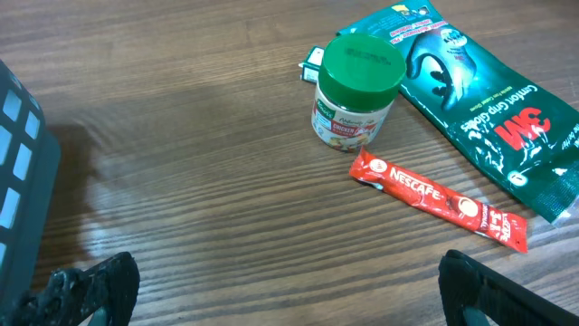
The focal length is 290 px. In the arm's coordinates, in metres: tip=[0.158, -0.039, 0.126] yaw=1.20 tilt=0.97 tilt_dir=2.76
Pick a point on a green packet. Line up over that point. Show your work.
Green packet: at (509, 125)
Spot straight below the gripper: (285, 301)
Gap right in the picture ≈ 0.220 m
Gap up in the picture ≈ 0.159 m
Picture right, in the arm's axes = (cos(yaw), sin(yaw)) = (cos(1.20), sin(1.20)) = (0.362, 0.932)
Picture up, in the arm's axes = (-sin(yaw), cos(yaw)) = (-0.932, 0.362)
Move = gap right * picture right + gap up * picture up = 0.220 * (0.362, 0.932) + 0.159 * (-0.932, 0.362) = (-0.069, 0.263) m
Target = tip + move = (0.158, -0.039) + (-0.069, 0.263) = (0.089, 0.224) m
Length of the move = sqrt((-0.069)^2 + 0.263^2) = 0.272 m
Already lined up (within 0.02 m)? 0.272 >= 0.02, so no
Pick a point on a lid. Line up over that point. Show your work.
Lid: at (363, 69)
Spot straight below the gripper: (285, 301)
Gap right in the picture ≈ 0.057 m
Gap up in the picture ≈ 0.155 m
Picture right, in the arm's axes = (cos(yaw), sin(yaw)) = (cos(1.20), sin(1.20)) = (0.362, 0.932)
Picture up, in the arm's axes = (-sin(yaw), cos(yaw)) = (-0.932, 0.362)
Move = gap right * picture right + gap up * picture up = 0.057 * (0.362, 0.932) + 0.155 * (-0.932, 0.362) = (-0.124, 0.109) m
Target = tip + move = (0.158, -0.039) + (-0.124, 0.109) = (0.034, 0.070) m
Length of the move = sqrt((-0.124)^2 + 0.109^2) = 0.165 m
Already lined up (within 0.02 m)? 0.165 >= 0.02, so no
